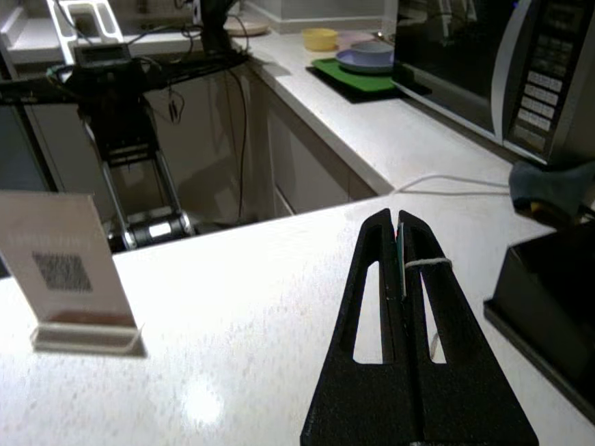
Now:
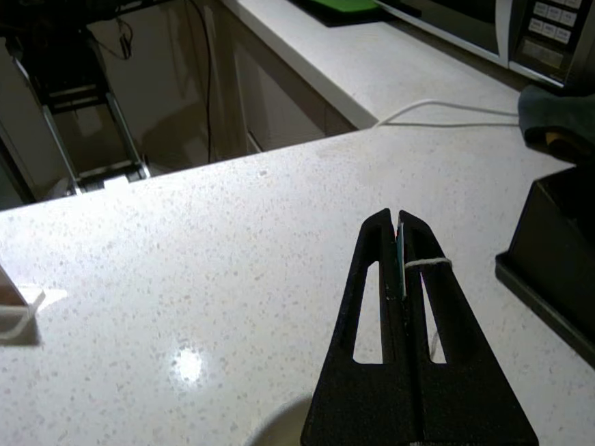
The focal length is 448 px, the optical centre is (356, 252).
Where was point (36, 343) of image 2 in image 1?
[144, 355]
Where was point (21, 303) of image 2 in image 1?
[133, 326]
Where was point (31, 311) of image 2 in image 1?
[138, 334]
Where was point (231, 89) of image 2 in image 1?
[262, 147]
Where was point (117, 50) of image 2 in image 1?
[166, 115]
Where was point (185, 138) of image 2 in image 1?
[216, 189]
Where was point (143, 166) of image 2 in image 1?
[183, 215]
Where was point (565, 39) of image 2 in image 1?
[546, 127]
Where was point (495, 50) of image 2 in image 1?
[492, 130]
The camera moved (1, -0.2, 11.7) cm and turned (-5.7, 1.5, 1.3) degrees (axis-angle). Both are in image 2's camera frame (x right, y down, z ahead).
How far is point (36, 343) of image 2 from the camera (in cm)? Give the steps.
In image 1: (144, 355)
Lens distortion: small
Without the rotation = (144, 355) rotated by (5.7, -1.5, -1.3) degrees = (135, 315)
Parallax in x = 135 − 36 = 99 px
Pixels from centre = 135 − 356 = -221 px
Depth = (focal length × move right − pixels from centre × move ahead) ÷ parallax = (448 × 1 − (-221) × 11.7) ÷ 99 = (448 − (-2585.7)) ÷ 99 = 3033.7 ÷ 99 = 30.6 cm
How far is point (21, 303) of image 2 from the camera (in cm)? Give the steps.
In image 1: (133, 326)
Lens distortion: small
Without the rotation = (133, 326) rotated by (5.7, -1.5, -1.3) degrees = (122, 287)
Parallax in x = 122 − 21 = 101 px
Pixels from centre = 122 − 356 = -234 px
Depth = (focal length × move right − pixels from centre × move ahead) ÷ parallax = (448 × 1 − (-234) × 11.7) ÷ 101 = (448 − (-2737.8)) ÷ 101 = 3185.8 ÷ 101 = 31.5 cm
